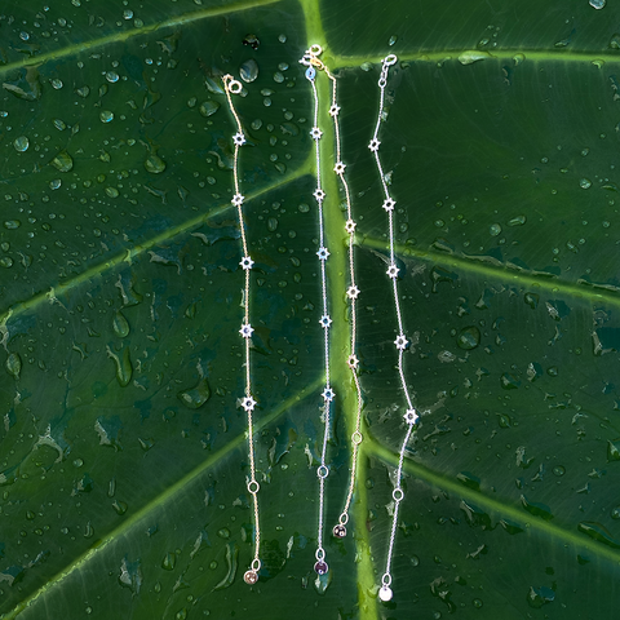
**Question:** Find the depth of the thin silver chain @ (x=399, y=337). Answer in m.
**Answer:** 0.284 m

**Question:** Depth estimate for the surface at (x=71, y=401), please. Answer in m.
**Answer:** 0.283 m

**Question:** How far from the camera would you say the surface at (x=415, y=83) is? Answer in m.
**Answer:** 0.285 m

**Question:** Camera-to-surface at (x=142, y=155) range? Answer in m.
**Answer:** 0.287 m

**Question:** Work out how far the surface at (x=415, y=83) is from the thin silver chain @ (x=399, y=337). Answer in m.
**Answer:** 0.084 m

**Question:** Give me the direct distance from the surface at (x=358, y=122) to the surface at (x=142, y=155). Answer in m.
**Answer:** 0.073 m

**Question:** How far is the surface at (x=358, y=122) from where the picture was taken? Answer in m.
**Answer:** 0.290 m

